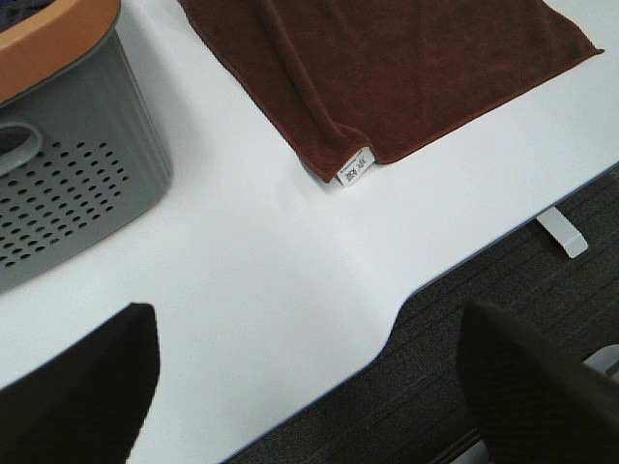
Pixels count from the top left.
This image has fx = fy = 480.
Not the pixel distance, the real one: how far is the point at (x=227, y=188) from the point at (x=300, y=213)? I need it in centimeters. Answer in a sentence.
Answer: Going straight from the point at (x=227, y=188) to the point at (x=300, y=213) covers 6.4 centimeters.
Not the pixel distance, the real one: how far is the point at (x=103, y=242) from the point at (x=20, y=355)? I need it in centimeters. Answer in a sentence.
Answer: Going straight from the point at (x=103, y=242) to the point at (x=20, y=355) covers 9.5 centimeters.
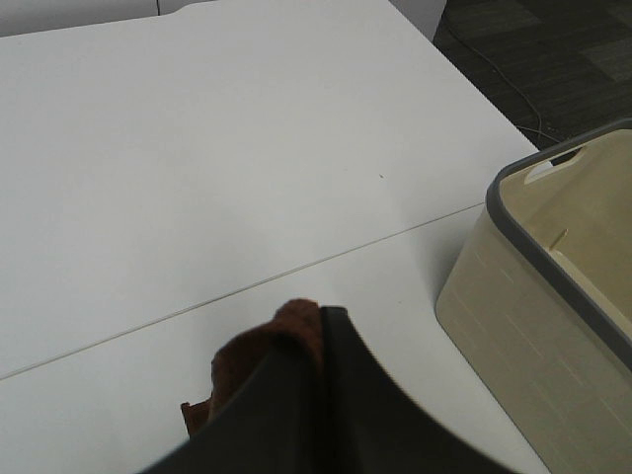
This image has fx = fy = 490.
Not the pixel distance, the real one: how far is the point at (x=197, y=362) from the point at (x=420, y=454)? I need it in centimeters. Answer in a sentence.
Answer: Going straight from the point at (x=197, y=362) to the point at (x=420, y=454) covers 48.5 centimeters.
Not the pixel distance, the real one: how far is the point at (x=544, y=171) from the point at (x=378, y=106)? I need it in centimeters. Answer in a sentence.
Answer: Going straight from the point at (x=544, y=171) to the point at (x=378, y=106) covers 34.9 centimeters.
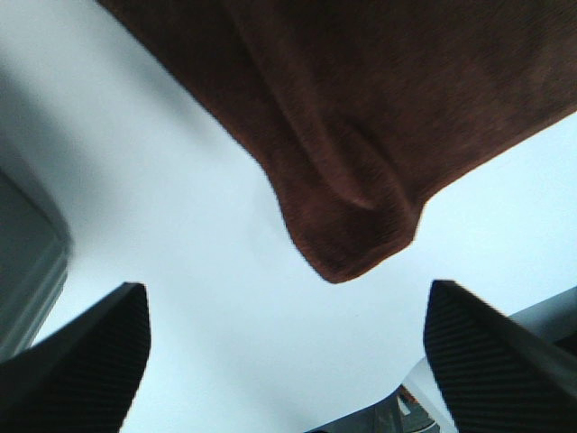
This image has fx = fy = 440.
Not the pixel distance, the real one: how far is the point at (x=220, y=74) from the point at (x=93, y=83)? I need it in centimeters. Answer in a sentence.
Answer: Going straight from the point at (x=220, y=74) to the point at (x=93, y=83) covers 5.5 centimeters.
Not the pixel distance, the real one: how far is the point at (x=30, y=147) from the point at (x=345, y=63)? I need it in centimeters. Answer in a sentence.
Answer: Going straight from the point at (x=30, y=147) to the point at (x=345, y=63) covers 14.8 centimeters.
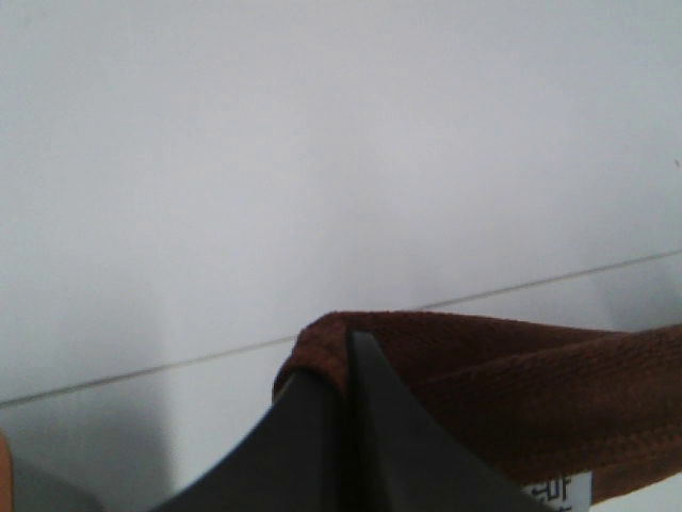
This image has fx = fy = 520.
Not the pixel distance, the real one: how far is the point at (x=139, y=213) from the point at (x=329, y=271)? I need it in centimeters. Answer in a sentence.
Answer: Going straight from the point at (x=139, y=213) to the point at (x=329, y=271) covers 21.0 centimeters.
Not the pixel distance, the real one: how far is the point at (x=257, y=190) from the point at (x=370, y=209)? I need it in centimeters. Answer in a sentence.
Answer: Going straight from the point at (x=257, y=190) to the point at (x=370, y=209) covers 12.3 centimeters.
